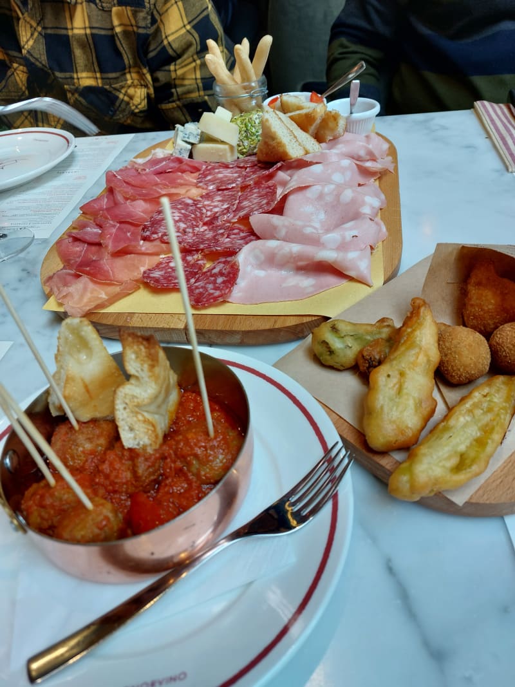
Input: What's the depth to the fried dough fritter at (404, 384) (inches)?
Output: 14.2in
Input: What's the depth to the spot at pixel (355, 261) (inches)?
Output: 20.1in
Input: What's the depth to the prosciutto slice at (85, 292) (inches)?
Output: 20.9in
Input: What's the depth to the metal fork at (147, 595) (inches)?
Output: 11.0in
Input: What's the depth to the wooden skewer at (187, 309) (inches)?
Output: 11.2in
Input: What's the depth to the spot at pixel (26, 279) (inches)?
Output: 24.2in
